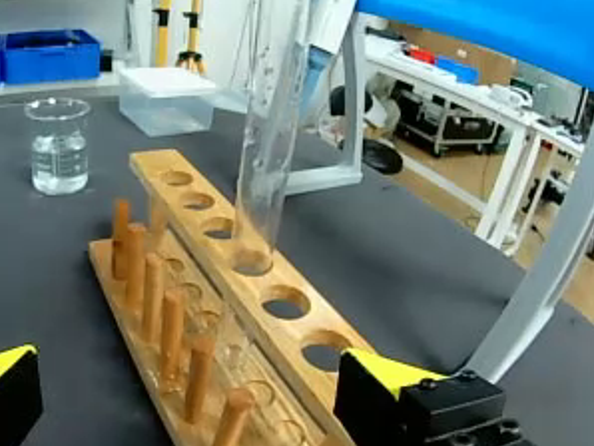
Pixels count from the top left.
Input: Less than 0.2 m between the lens and the pipette at <325, 0>? (yes/no)
Output: no
Input: Determine whether the point at <325, 164> or the wooden rack at <226, 359> is closer to the camera.
Output: wooden rack at <226, 359>
Input: Estimate how far the point at <104, 66> lies from the pipette at <325, 0> in the physical scene. Give it in m. Just the number.
Output: 1.667
Input: How far into the scene is the point at <154, 381>, counting from the camera in m? Just the number.
Output: 0.205
Input: Let me check the distance from the point at <341, 299> to the wooden rack at <226, 359>. Give it in m. Just the number.
Output: 0.124
Input: Depth reading at the point at <140, 383> in m? Just the number.
Output: 0.216
Input: Looking at this photo, what's the depth of the point at <186, 76> in m? Just the number.
Output: 0.574
Input: Give me the range from the camera to the point at <341, 299>. Give it in m. Just the number.
Output: 0.324
